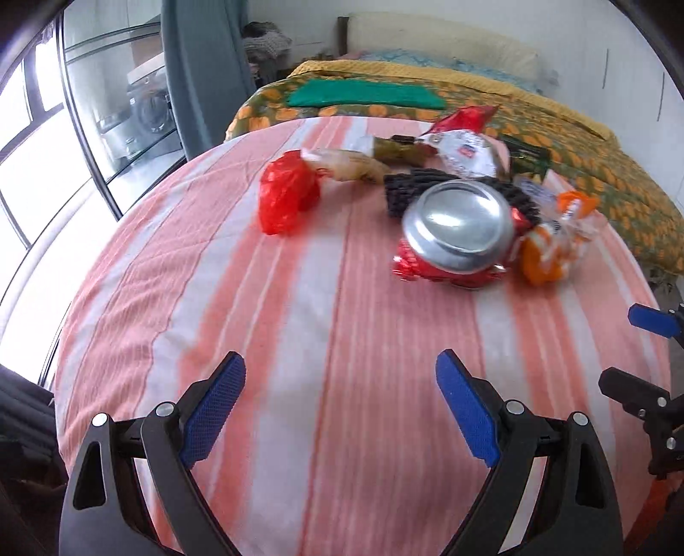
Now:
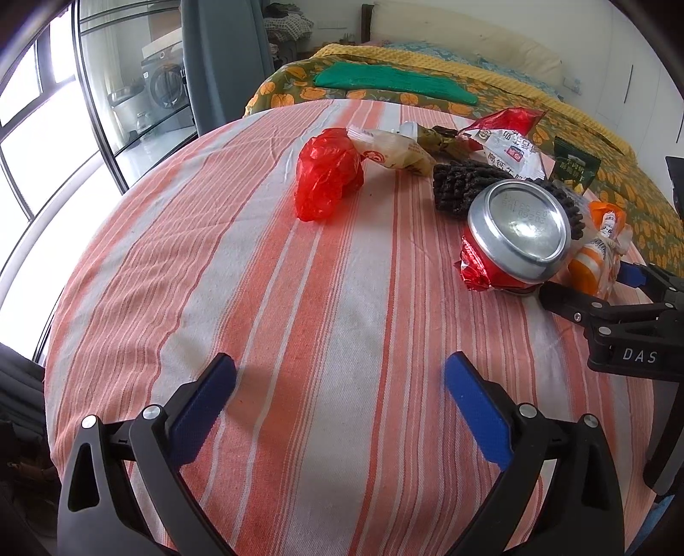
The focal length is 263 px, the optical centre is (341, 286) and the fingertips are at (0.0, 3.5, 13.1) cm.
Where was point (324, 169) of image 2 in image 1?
[279, 189]
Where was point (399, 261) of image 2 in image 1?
[349, 261]
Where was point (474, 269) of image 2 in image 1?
[405, 263]
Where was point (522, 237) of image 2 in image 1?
[451, 232]
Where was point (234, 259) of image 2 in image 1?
[212, 270]
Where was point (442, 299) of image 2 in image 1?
[386, 292]
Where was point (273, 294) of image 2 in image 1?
[242, 296]
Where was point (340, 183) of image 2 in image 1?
[295, 200]
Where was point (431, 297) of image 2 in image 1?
[376, 291]
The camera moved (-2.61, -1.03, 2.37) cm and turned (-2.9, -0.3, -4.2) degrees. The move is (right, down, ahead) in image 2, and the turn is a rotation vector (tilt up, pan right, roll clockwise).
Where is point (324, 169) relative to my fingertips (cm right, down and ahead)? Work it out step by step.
Same point in image 1: (279, 189)
Lens distortion: too large to triangulate
Depth by eye ≈ 14.2 cm
Right of the camera ≈ -1.0 cm
Down from the camera ≈ -6.8 cm
From the fingertips = (right, down, depth) - fingertips = (-1.0, -6.8, 14.2) - (0.0, 3.5, 13.1) = (-1.0, -10.3, 1.1) cm
Between the fingers? no
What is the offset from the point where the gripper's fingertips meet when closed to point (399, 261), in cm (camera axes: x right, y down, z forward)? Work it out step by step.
Same point in image 1: (349, 261)
Lens distortion: small
With the camera's turn undone = (349, 261) rotated by (2.9, 0.3, 4.2) degrees = (353, 248)
Shift in x = 353 - 399 = -46 px
Pixels from centre = 353 - 341 = 12 px
Depth = (focal length · move right - pixels from centre · move ahead) / shift = (263 · (-2.61) - 12 · 2.37) / (-46) = (-686.43 - 28.44) / (-46) = -714.87 / (-46) = 15.5 cm
Right of the camera ≈ 3.5 cm
Down from the camera ≈ -1.6 cm
From the fingertips = (right, down, depth) - fingertips = (3.5, -1.6, 15.5) - (0.0, 3.5, 13.1) = (3.5, -5.1, 2.4) cm
Between the fingers? no
